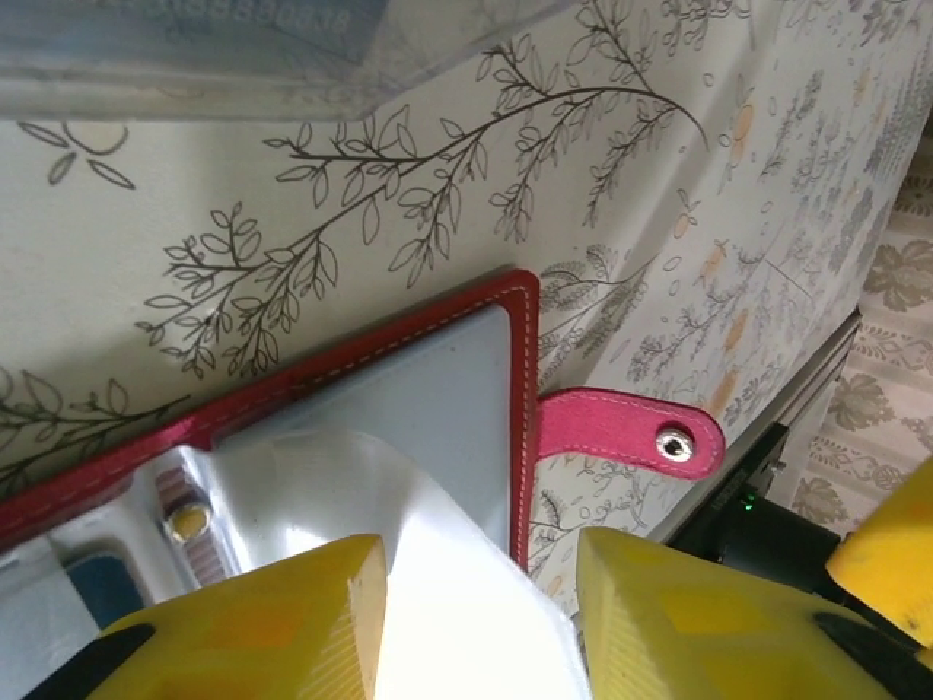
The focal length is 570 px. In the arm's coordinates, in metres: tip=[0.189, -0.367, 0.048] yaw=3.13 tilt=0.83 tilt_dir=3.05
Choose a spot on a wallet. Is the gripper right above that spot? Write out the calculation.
Wallet: at (423, 371)
Spot straight below the gripper: (398, 498)
Gap right in the picture: about 0.010 m
Gap up in the picture: about 0.023 m
Picture right, in the arm's axes = (cos(yaw), sin(yaw)) = (cos(3.13), sin(3.13)) = (-1.000, 0.012)
Picture up, in the arm's axes = (-sin(yaw), cos(yaw)) = (-0.012, -1.000)
Move = gap right * picture right + gap up * picture up = 0.010 * (-1.000, 0.012) + 0.023 * (-0.012, -1.000) = (-0.010, -0.023) m
Goal = tip + move = (0.189, -0.367) + (-0.010, -0.023) = (0.179, -0.390) m
Distance to move = sqrt((-0.010)^2 + (-0.023)^2) = 0.025 m
Lined up (within 0.02 m)? 0.025 >= 0.02, so no
